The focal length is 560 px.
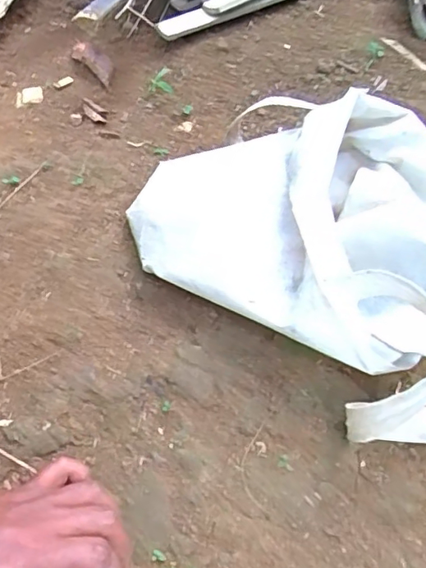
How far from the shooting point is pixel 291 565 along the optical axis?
40.8 centimetres

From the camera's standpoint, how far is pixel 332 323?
16.81 inches

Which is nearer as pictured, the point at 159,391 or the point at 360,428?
the point at 360,428

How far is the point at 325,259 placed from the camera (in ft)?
1.383

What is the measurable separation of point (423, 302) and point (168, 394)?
0.211 meters

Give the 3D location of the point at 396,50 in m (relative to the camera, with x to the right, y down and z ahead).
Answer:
(0.252, -0.323, 0.770)

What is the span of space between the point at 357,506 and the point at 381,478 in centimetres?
2.8

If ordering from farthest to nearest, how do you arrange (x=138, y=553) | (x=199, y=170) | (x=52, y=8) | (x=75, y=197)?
(x=52, y=8) → (x=75, y=197) → (x=199, y=170) → (x=138, y=553)

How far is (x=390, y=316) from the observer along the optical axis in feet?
1.518

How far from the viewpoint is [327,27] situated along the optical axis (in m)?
0.842

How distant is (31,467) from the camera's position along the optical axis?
1.438 feet

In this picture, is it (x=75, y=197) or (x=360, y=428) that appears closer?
(x=360, y=428)

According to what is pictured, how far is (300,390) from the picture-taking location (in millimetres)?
467

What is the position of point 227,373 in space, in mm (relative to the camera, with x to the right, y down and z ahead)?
(12, 75, 472)

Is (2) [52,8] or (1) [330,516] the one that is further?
(2) [52,8]

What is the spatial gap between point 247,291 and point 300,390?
3.73 inches

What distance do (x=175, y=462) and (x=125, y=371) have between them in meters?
0.086

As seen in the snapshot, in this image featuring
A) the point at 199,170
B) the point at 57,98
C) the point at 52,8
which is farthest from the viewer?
the point at 52,8

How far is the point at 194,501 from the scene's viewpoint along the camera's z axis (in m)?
0.427

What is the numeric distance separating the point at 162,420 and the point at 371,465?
166mm

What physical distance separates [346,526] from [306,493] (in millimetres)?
35

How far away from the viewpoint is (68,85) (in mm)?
732

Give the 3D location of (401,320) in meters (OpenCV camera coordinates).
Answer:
(0.150, 0.029, 0.457)
